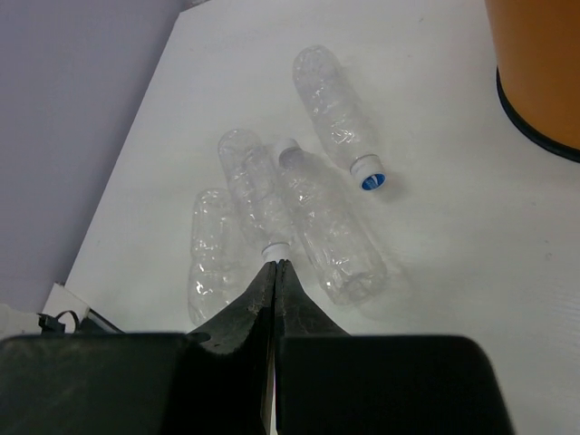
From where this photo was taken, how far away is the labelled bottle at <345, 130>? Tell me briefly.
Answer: From where the picture was taken, the labelled bottle at <345, 130> is about 43.0 centimeters away.
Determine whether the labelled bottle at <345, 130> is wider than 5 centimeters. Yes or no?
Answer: Yes.
